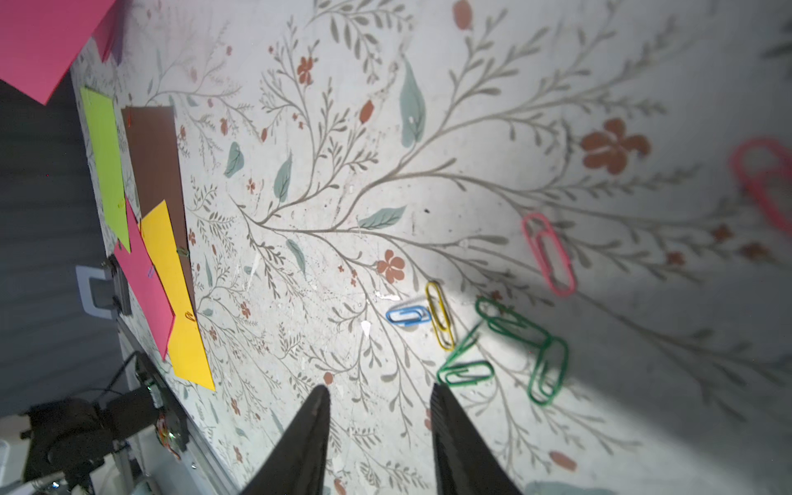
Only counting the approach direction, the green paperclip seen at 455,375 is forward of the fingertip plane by 24 millimeters.
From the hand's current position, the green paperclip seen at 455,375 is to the right.
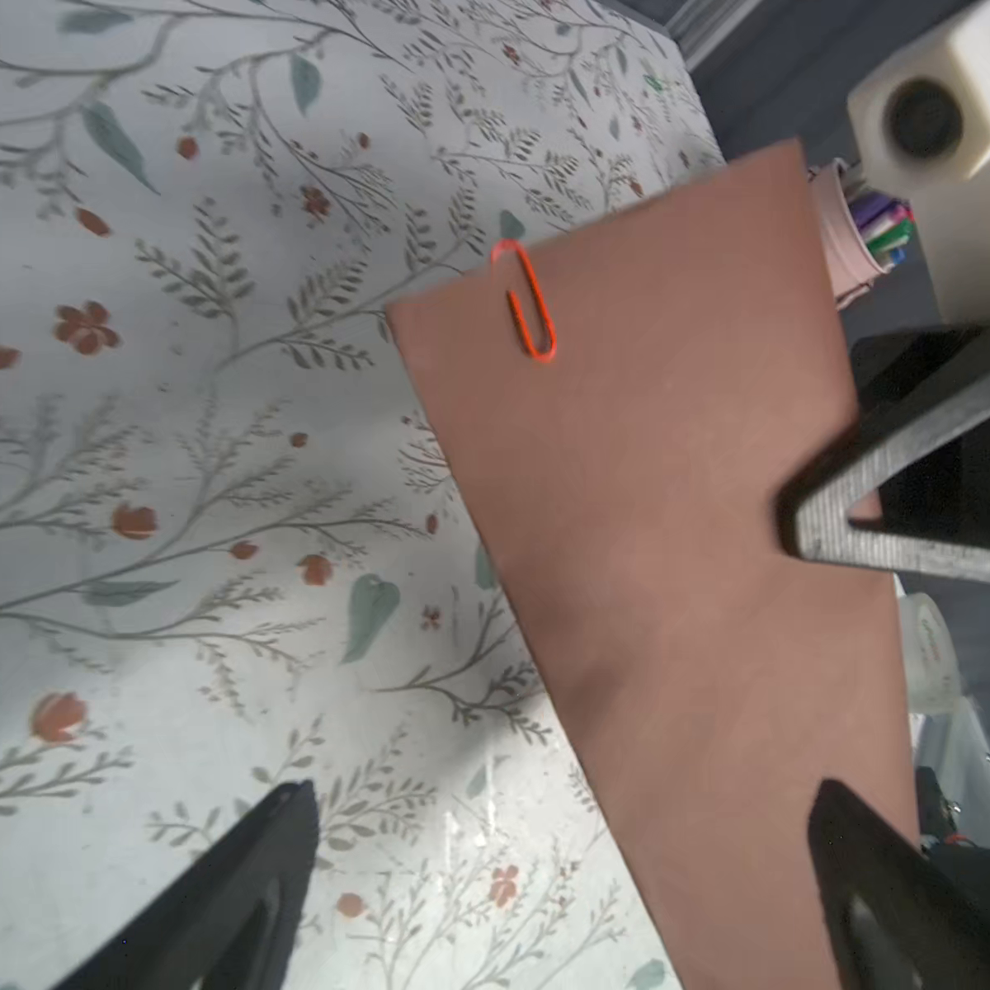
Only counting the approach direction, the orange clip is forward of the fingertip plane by 56 millimeters.
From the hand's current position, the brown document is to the right.
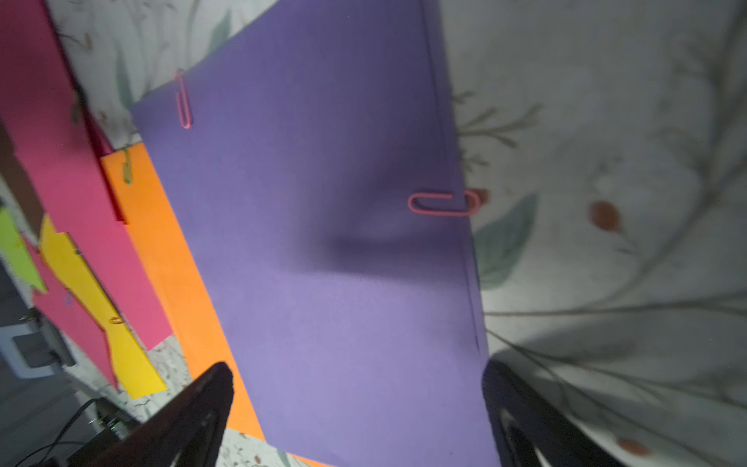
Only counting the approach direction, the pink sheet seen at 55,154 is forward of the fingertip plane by 141 millimeters.
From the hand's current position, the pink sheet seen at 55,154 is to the left.
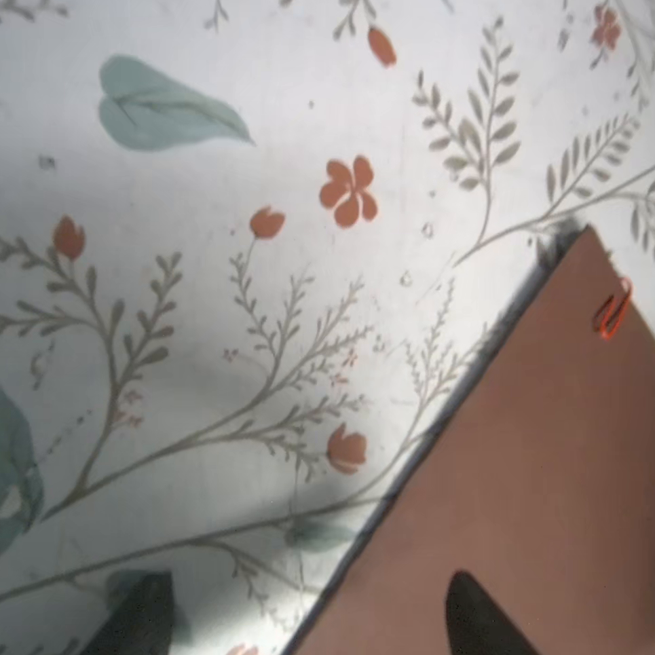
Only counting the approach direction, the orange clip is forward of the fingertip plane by 72 millimeters.
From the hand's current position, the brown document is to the right.
